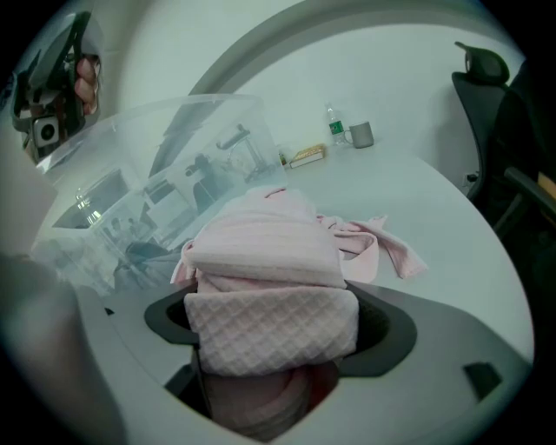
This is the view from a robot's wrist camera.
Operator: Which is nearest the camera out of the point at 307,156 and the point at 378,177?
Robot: point at 378,177
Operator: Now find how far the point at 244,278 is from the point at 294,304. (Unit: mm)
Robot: 34
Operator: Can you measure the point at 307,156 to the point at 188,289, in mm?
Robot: 625
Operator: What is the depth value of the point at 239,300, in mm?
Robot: 65
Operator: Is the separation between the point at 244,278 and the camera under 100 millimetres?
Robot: Yes.
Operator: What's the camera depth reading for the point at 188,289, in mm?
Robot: 73
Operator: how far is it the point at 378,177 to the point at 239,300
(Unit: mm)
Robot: 326
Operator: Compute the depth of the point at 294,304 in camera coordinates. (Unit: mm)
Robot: 65
